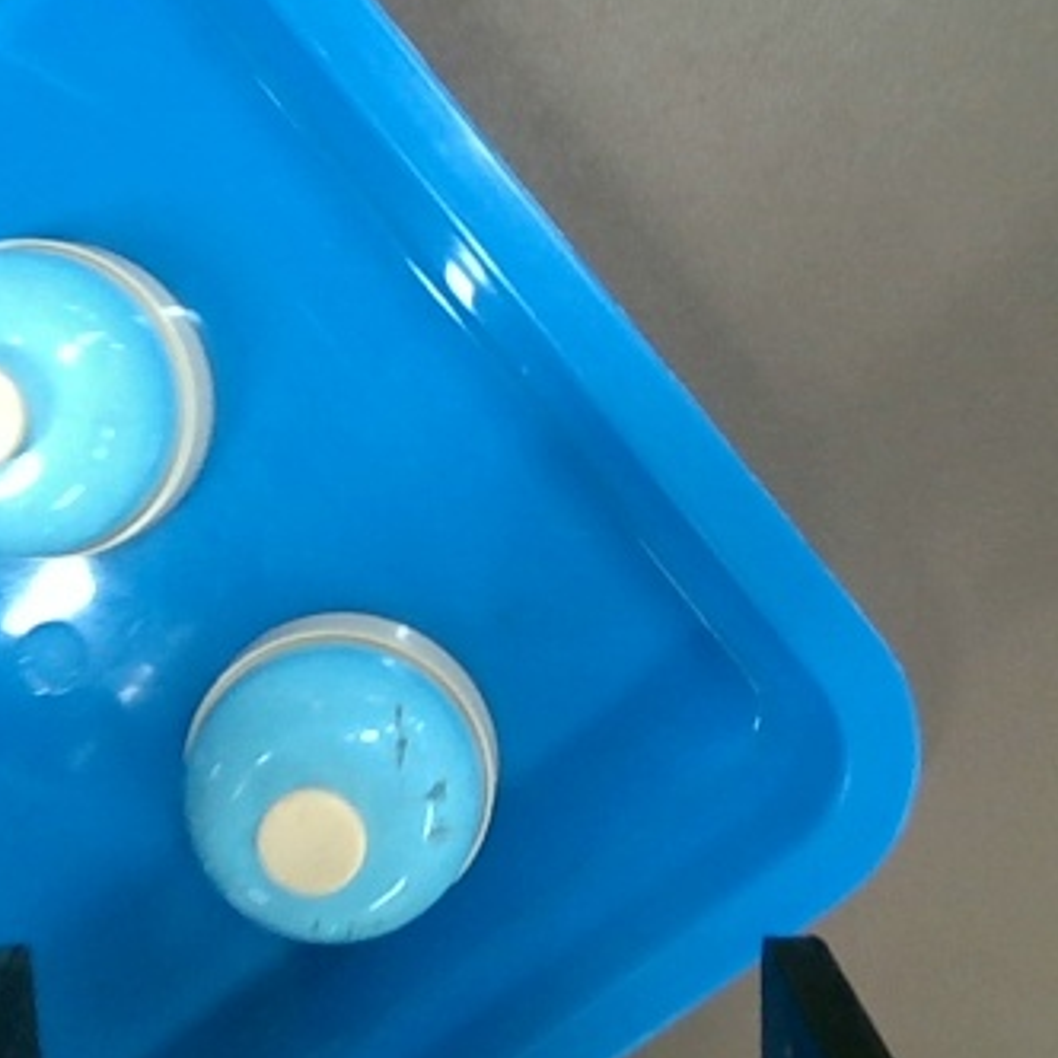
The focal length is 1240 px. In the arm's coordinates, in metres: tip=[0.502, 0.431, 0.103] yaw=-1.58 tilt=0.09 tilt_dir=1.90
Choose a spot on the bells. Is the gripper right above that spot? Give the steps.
Bells: at (342, 779)
Going straight down, the gripper lands at: (448, 779)
Offset right in the picture ≈ -0.019 m
Offset up in the picture ≈ 0.003 m
Picture right, in the arm's axes = (cos(yaw), sin(yaw)) = (cos(-1.58), sin(-1.58)) = (-0.009, -1.000)
Picture up, in the arm's axes = (-sin(yaw), cos(yaw)) = (1.000, -0.009)
Move = offset right × picture right + offset up × picture up = -0.019 × (-0.009, -1.000) + 0.003 × (1.000, -0.009) = (0.003, 0.019) m
New position = tip + move = (0.502, 0.431) + (0.003, 0.019) = (0.505, 0.450) m
Distance to move = √(0.003² + 0.019²) = 0.019 m
Lined up (within 0.02 m)? 0.019 < 0.02, so yes
